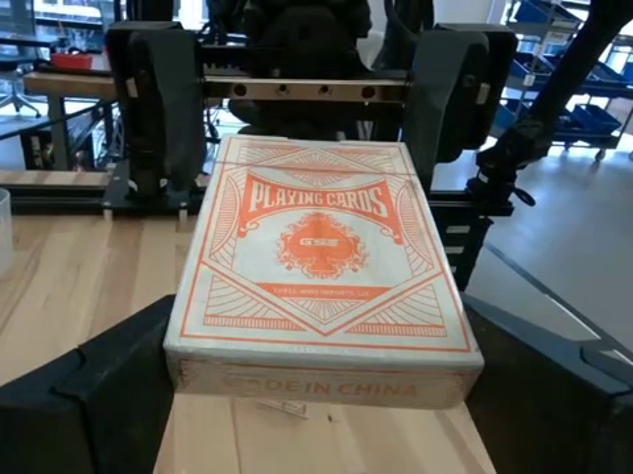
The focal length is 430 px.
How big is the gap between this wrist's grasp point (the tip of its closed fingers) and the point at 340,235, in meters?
0.022

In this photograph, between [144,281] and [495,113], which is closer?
[495,113]

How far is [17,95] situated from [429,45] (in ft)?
15.429

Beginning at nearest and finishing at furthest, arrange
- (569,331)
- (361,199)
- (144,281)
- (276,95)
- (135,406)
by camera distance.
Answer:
1. (135,406)
2. (361,199)
3. (276,95)
4. (144,281)
5. (569,331)

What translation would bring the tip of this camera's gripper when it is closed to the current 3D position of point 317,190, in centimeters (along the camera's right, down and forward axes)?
(-0.1, -3.4, 2.0)

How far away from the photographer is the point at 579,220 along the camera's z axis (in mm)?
3260

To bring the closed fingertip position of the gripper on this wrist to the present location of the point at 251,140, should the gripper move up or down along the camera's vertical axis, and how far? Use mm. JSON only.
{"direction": "up", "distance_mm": 54}

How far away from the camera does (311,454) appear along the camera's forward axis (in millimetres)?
309

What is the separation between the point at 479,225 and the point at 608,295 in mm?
1961

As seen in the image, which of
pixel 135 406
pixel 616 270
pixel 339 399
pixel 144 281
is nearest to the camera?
pixel 135 406

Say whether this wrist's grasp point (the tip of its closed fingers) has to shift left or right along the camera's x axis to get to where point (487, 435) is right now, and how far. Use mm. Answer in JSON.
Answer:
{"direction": "right", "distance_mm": 34}

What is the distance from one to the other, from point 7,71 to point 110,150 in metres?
1.938

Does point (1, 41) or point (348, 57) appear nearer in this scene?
point (348, 57)

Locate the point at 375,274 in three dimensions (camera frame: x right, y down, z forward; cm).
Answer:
(1.4, 0.9, 10.7)

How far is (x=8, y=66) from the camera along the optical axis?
3436 mm

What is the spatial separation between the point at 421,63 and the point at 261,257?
11.9 cm

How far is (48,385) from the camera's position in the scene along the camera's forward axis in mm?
58

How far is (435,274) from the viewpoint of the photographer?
0.353 feet

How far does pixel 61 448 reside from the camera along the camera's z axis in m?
0.052

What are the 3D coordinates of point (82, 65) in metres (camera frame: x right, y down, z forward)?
(-0.993, -0.732, 1.728)

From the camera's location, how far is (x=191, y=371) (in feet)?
0.286

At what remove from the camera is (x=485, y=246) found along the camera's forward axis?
2663 millimetres

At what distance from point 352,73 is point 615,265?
2999mm

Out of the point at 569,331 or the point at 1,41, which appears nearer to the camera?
the point at 569,331

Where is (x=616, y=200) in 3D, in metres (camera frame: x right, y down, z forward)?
(2.513, -0.305, 3.795)

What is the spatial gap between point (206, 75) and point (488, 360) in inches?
6.89

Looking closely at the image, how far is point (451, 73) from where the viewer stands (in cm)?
17.8
